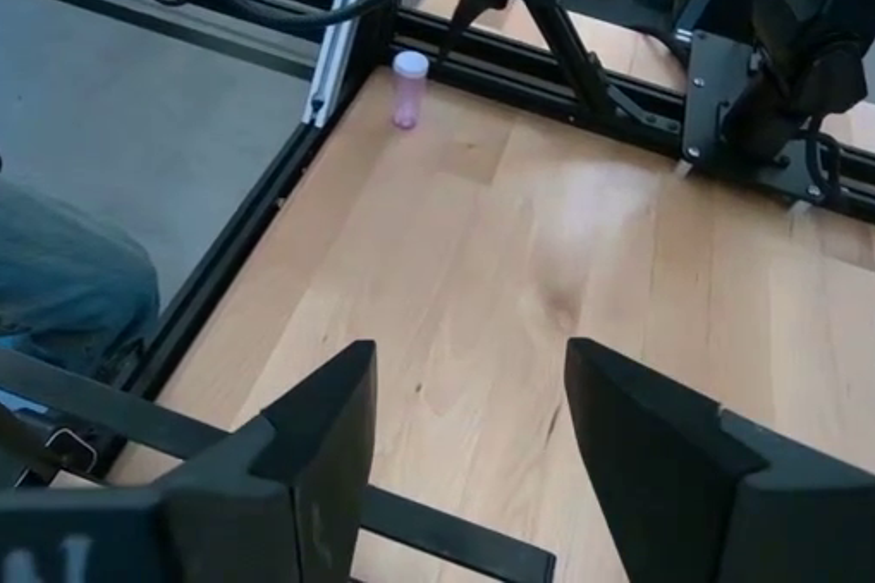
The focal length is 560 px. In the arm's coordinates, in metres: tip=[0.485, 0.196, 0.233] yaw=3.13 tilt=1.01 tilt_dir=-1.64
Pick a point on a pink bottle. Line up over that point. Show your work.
Pink bottle: at (413, 64)
Spot straight below the gripper: (403, 578)
Error right in the picture ≈ -0.010 m
Error up in the picture ≈ 0.355 m
Picture right, in the arm's axes = (cos(yaw), sin(yaw)) = (cos(3.13), sin(3.13)) = (-1.000, 0.012)
Picture up, in the arm's axes = (-sin(yaw), cos(yaw)) = (-0.012, -1.000)
Move = error right × picture right + error up × picture up = -0.010 × (-1.000, 0.012) + 0.355 × (-0.012, -1.000) = (0.006, -0.355) m
Goal = tip + move = (0.485, 0.196) + (0.006, -0.355) = (0.491, -0.159) m
Distance to move = √(0.006² + (-0.355)²) = 0.355 m
Lined up before the move (within 0.02 m)? 0.355 ≥ 0.02, so no
